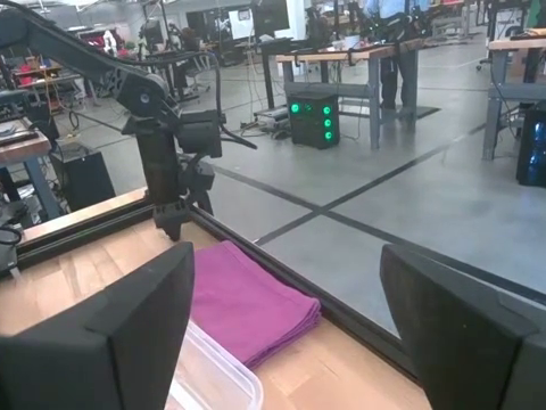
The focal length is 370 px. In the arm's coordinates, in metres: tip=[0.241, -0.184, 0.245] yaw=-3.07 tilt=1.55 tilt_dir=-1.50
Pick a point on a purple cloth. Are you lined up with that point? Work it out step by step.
Purple cloth: at (254, 313)
Going straight down, the gripper lands: below the image
Offset right in the image ≈ -0.049 m
Offset up in the image ≈ 0.268 m
Image right, in the arm's axes = (cos(yaw), sin(yaw)) = (cos(-3.07), sin(-3.07)) = (-0.997, -0.072)
Image up, in the arm's axes = (-sin(yaw), cos(yaw)) = (0.072, -0.997)
Move = offset right × image right + offset up × image up = -0.049 × (-0.997, -0.072) + 0.268 × (0.072, -0.997) = (0.068, -0.264) m
Target = tip + move = (0.241, -0.184) + (0.068, -0.264) = (0.309, -0.448) m
Length of the move = √(0.068² + (-0.264)²) = 0.273 m
Lined up (within 0.02 m)? 0.273 ≥ 0.02, so no
